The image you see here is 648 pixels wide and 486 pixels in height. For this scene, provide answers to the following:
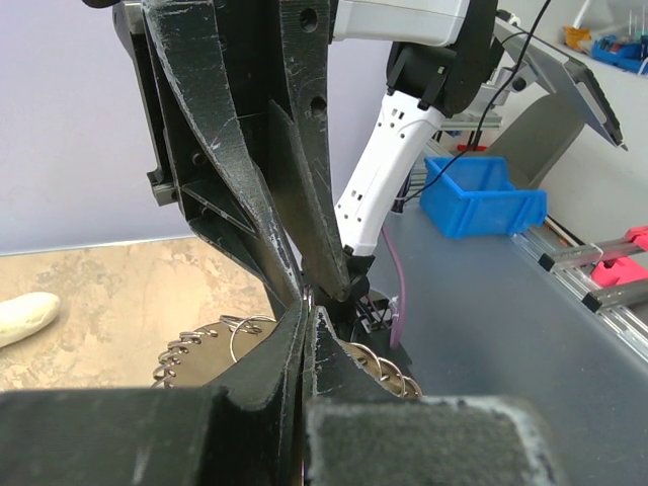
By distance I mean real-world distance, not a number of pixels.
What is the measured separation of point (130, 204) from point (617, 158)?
2.391 meters

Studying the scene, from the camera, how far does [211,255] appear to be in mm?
682

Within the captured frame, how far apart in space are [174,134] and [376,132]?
1.121ft

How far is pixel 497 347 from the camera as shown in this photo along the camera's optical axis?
60.2cm

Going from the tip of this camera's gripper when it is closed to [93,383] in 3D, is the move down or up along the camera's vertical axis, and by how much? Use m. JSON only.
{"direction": "down", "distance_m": 0.140}

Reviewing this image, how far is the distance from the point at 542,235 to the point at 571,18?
2.443m

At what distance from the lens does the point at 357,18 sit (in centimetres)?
30.0

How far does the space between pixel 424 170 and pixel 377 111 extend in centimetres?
18.5

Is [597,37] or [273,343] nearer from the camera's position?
[273,343]

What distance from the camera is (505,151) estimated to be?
210.7 cm

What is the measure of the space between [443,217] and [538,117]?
1.588 m

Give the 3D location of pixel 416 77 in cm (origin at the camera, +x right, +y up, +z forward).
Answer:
(9.4, 18.3, 42.6)

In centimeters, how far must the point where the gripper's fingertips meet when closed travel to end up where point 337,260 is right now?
2.9

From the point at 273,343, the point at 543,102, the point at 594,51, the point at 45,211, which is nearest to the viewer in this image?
the point at 273,343

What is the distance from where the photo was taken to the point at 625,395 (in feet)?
1.858

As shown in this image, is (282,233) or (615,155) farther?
(615,155)

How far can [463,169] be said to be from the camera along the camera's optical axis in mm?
872

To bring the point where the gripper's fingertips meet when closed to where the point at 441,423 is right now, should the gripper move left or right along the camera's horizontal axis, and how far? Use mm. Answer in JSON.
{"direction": "right", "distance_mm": 17}

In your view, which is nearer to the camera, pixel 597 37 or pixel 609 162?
pixel 609 162

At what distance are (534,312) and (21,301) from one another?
76.6 cm

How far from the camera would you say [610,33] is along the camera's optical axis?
7.526 feet

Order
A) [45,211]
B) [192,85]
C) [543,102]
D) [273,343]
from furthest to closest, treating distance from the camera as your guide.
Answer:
[543,102] → [45,211] → [192,85] → [273,343]

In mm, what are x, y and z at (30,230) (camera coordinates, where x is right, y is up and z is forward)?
(-501, 26, 652)

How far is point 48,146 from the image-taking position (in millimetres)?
588

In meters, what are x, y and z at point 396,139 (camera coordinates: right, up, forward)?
(0.075, 0.122, 0.450)

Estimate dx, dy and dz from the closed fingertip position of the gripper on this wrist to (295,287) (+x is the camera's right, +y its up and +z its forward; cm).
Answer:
(-0.5, 0.9, 0.3)

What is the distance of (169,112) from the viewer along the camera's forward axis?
153mm
